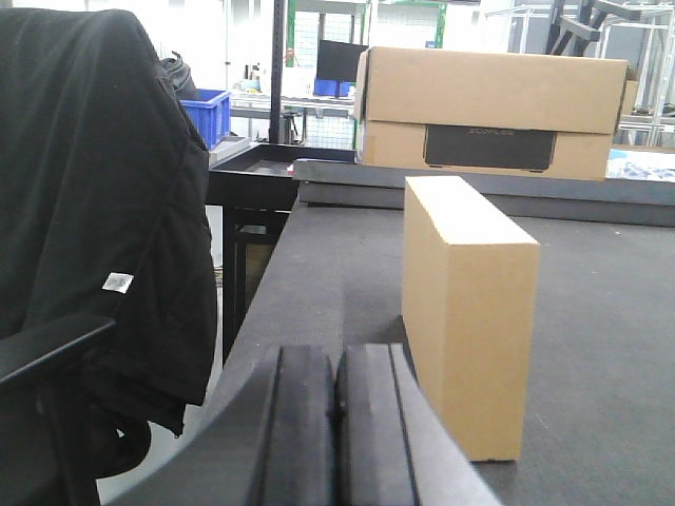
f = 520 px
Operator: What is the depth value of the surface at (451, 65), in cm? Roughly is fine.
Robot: The surface at (451, 65) has a depth from the camera of 98 centimetres.
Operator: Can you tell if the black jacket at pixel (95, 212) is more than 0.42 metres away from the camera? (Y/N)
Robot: Y
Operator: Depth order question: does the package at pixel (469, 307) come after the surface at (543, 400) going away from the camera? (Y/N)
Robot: N
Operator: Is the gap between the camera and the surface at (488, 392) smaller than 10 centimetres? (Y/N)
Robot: N
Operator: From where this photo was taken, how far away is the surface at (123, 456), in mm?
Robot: In camera coordinates, the surface at (123, 456) has a depth of 979 millimetres.
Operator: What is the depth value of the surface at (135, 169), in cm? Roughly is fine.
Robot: The distance from the camera to the surface at (135, 169) is 87 centimetres.
